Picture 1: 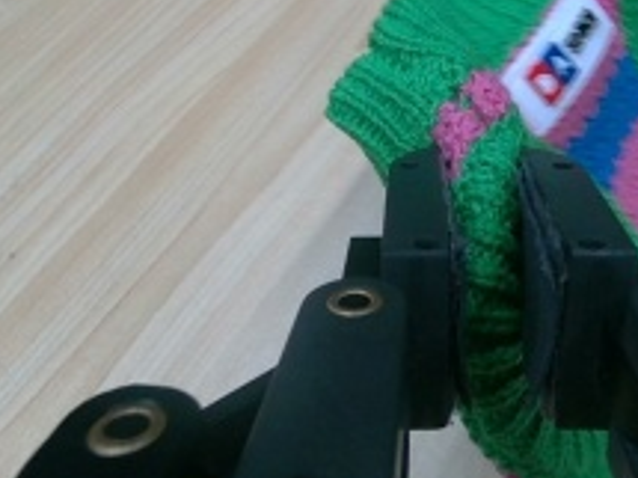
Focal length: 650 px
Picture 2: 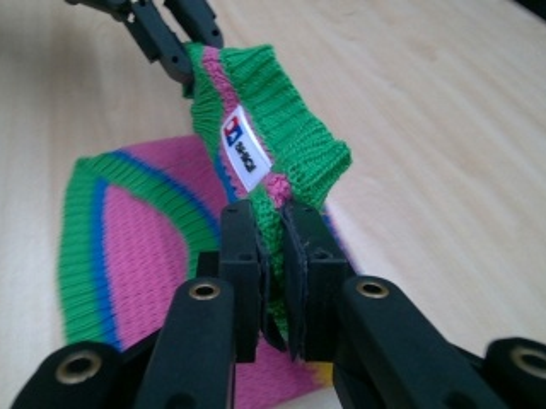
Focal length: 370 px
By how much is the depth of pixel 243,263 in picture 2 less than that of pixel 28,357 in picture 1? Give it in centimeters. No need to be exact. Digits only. 14
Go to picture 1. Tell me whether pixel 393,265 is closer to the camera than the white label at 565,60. yep
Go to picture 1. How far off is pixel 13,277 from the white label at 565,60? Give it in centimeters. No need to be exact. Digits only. 19
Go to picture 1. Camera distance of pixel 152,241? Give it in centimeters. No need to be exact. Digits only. 22
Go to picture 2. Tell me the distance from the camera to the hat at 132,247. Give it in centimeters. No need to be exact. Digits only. 19
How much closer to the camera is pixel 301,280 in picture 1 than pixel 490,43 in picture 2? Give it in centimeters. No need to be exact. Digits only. 20
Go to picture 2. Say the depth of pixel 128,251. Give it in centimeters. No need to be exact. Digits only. 19
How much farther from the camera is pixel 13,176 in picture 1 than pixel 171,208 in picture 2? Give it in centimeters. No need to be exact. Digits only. 4
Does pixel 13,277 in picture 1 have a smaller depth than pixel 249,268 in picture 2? nope
